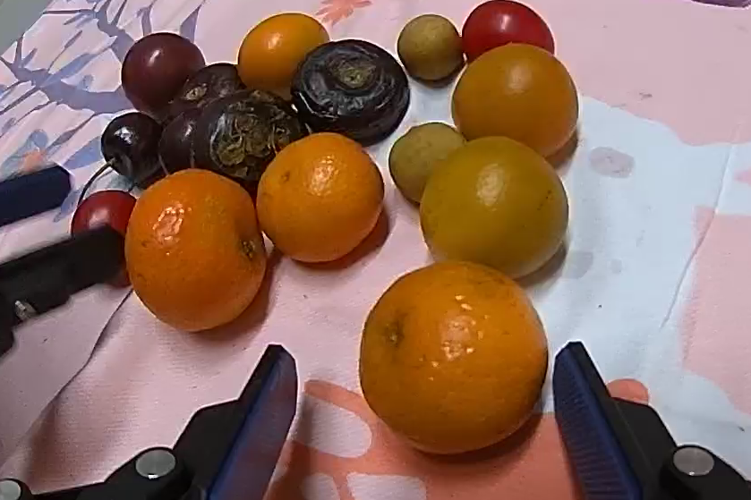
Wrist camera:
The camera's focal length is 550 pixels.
Q: If objects were handed over in order from the top of the image to the bottom, which of the orange fruit at (456, 343) or the red tomato at (500, 21) would be handed over last?
A. the red tomato
B. the orange fruit
A: B
Q: If the true camera distance of the red tomato at (500, 21) were mistakenly recorded as the distance of the orange fruit at (456, 343), would the recorded value for the orange fruit at (456, 343) be too low or too high?
A. too high
B. too low
A: A
Q: If a horizontal line sweeps up the photo from its bottom edge, which would it touch first, the orange fruit at (456, 343) or the red tomato at (500, 21)?
A. the orange fruit
B. the red tomato
A: A
Q: If every pixel's y were replaced by height minus y, which side would the red tomato at (500, 21) land on, left or right?
A. left
B. right
A: B
